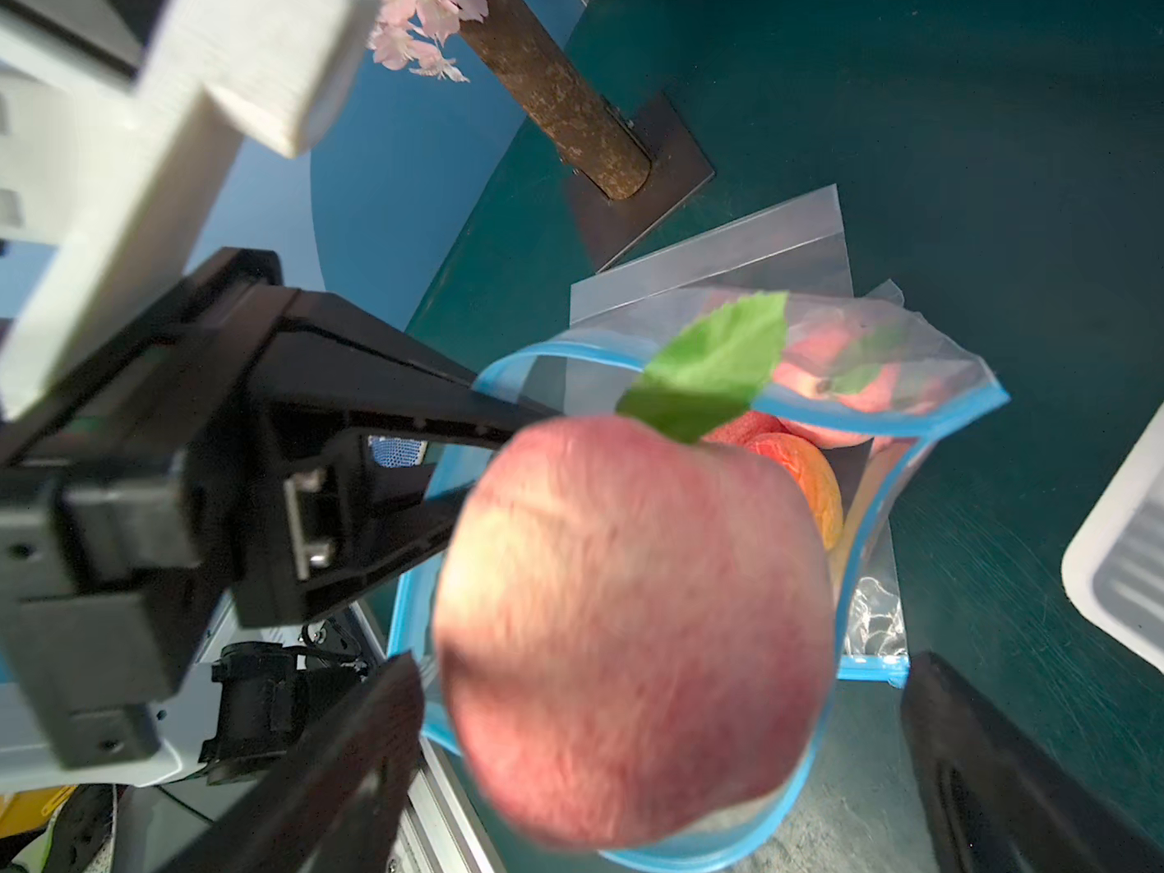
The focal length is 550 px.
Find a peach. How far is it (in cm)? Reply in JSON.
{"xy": [598, 708], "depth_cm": 8.6}
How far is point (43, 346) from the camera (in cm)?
9.4
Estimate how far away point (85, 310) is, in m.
0.096
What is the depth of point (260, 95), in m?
0.090
